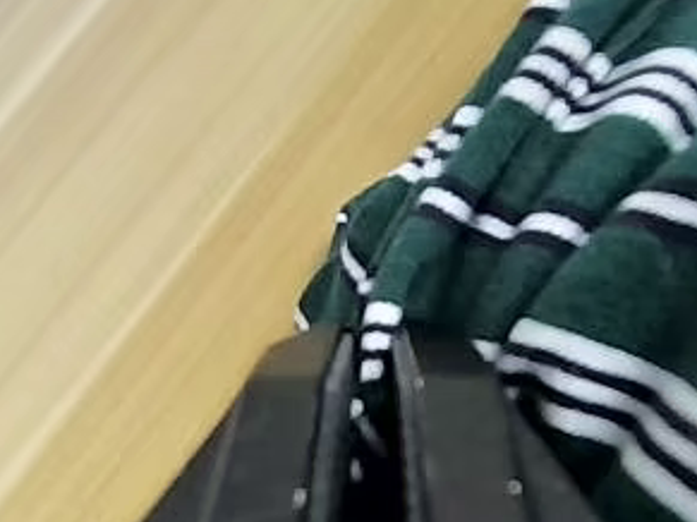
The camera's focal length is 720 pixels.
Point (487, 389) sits 0.070 metres from the camera.
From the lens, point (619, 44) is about 0.097 metres away.
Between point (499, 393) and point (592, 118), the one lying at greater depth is point (592, 118).
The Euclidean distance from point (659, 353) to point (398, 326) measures 0.029 metres.
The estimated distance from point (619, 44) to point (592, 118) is 0.013 metres.
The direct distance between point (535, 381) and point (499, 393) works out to 0.013 metres.
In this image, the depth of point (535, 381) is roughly 0.080 metres.
